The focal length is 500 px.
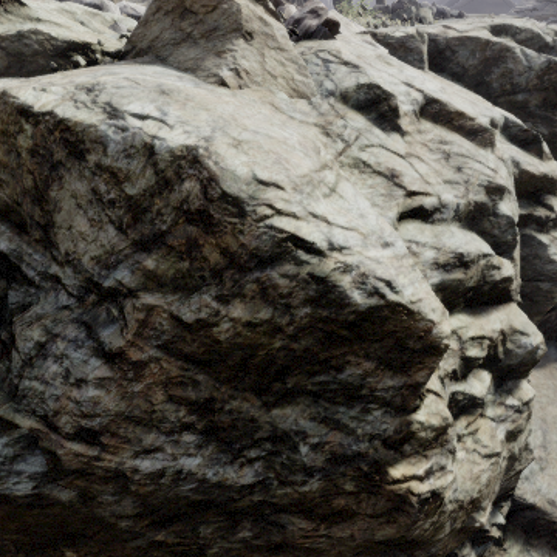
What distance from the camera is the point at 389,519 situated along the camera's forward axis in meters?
2.85

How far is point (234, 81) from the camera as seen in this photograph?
351 centimetres

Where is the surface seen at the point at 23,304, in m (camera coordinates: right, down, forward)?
(-1.43, 0.16, 2.96)

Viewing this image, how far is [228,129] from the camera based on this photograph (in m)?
2.78

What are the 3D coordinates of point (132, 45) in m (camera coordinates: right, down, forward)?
(-1.11, -1.78, 4.14)

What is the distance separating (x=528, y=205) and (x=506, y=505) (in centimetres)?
312

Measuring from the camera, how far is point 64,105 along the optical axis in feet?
9.18

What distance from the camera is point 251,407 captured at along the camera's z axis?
2.69 meters

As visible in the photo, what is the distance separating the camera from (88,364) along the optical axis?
8.71 ft

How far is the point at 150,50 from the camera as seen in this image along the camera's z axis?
406 cm

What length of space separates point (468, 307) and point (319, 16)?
318 centimetres

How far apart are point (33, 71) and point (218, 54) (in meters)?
1.87

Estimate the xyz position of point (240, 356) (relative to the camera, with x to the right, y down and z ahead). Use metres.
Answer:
(-0.19, 0.41, 2.56)

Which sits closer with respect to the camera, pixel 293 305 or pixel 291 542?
pixel 293 305

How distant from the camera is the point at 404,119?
4.15m

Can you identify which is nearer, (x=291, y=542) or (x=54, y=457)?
(x=54, y=457)

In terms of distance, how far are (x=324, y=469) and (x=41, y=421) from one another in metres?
1.54

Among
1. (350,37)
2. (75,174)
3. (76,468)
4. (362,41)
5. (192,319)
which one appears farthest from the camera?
(362,41)

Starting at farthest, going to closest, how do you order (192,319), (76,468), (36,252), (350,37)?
(350,37)
(36,252)
(76,468)
(192,319)

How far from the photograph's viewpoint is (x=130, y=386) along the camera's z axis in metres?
2.60

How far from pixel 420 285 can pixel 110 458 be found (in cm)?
189

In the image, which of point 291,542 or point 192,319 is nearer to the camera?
point 192,319

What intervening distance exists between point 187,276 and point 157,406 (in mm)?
699
